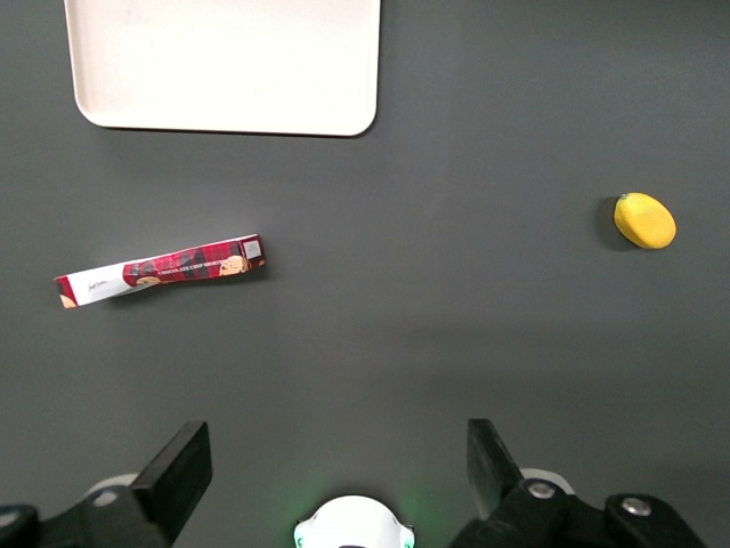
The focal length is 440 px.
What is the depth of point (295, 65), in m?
0.517
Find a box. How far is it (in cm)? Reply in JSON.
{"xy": [161, 270], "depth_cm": 52.1}
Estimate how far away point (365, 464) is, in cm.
63.3
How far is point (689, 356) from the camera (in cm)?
58.9
